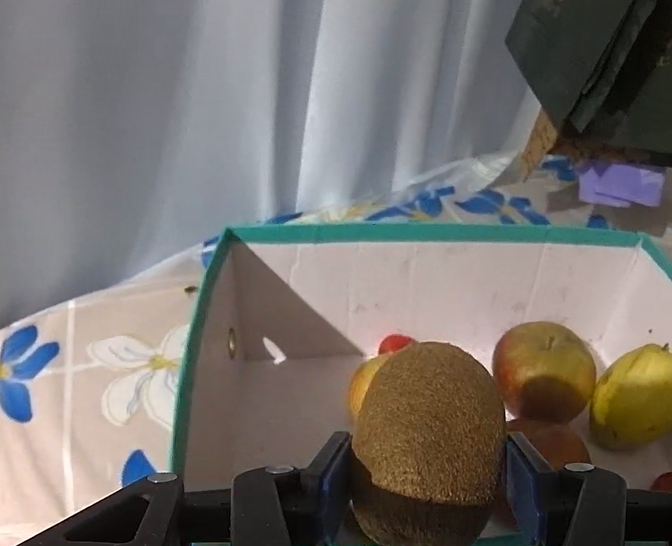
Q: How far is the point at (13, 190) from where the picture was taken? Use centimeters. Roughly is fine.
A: 36 cm
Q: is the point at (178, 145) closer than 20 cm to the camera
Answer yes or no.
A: no
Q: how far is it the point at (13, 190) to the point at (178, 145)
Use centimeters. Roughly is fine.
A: 15 cm
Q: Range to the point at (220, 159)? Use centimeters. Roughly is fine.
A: 48 cm
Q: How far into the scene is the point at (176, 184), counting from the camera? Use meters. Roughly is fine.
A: 0.47 m
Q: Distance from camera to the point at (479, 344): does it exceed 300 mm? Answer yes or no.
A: yes
